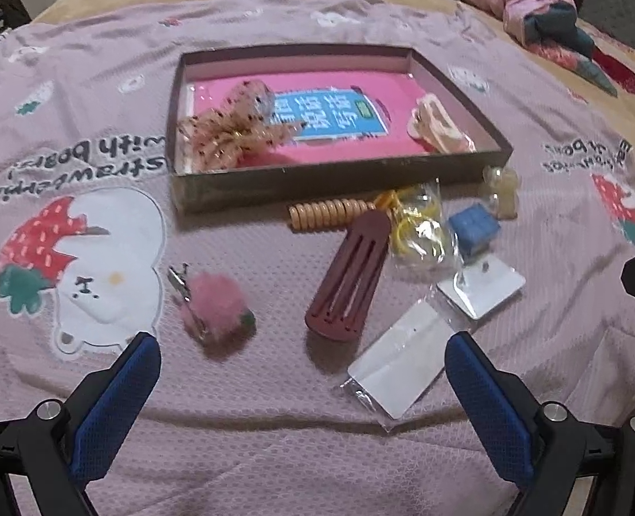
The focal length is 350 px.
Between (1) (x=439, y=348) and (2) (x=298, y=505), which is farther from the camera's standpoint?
(1) (x=439, y=348)

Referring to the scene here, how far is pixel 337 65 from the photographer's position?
0.401 meters

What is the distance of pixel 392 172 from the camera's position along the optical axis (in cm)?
26.5

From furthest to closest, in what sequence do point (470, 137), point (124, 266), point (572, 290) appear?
point (470, 137)
point (572, 290)
point (124, 266)

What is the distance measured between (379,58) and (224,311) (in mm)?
391

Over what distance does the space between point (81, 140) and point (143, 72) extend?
146 mm

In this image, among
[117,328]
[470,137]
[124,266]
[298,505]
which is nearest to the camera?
[298,505]

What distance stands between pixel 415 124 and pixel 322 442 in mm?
297

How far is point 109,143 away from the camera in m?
0.275

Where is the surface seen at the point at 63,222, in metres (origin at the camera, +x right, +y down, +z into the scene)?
(-0.203, -0.026, 0.228)

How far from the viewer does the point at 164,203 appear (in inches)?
9.99

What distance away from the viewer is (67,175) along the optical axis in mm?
256

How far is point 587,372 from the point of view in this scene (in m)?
0.199

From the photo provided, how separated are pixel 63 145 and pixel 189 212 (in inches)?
6.90

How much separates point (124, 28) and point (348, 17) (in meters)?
0.393

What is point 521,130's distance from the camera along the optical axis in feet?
1.218

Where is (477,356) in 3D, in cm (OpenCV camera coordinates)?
(4.6, 2.9, 9.2)

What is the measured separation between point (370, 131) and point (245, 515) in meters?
0.331

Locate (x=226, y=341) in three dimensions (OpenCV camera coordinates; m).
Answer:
(-0.052, 0.049, 0.194)

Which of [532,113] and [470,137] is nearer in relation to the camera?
[470,137]

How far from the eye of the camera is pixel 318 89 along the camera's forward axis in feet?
1.199

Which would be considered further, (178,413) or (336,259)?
(336,259)

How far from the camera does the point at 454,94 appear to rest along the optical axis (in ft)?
1.168
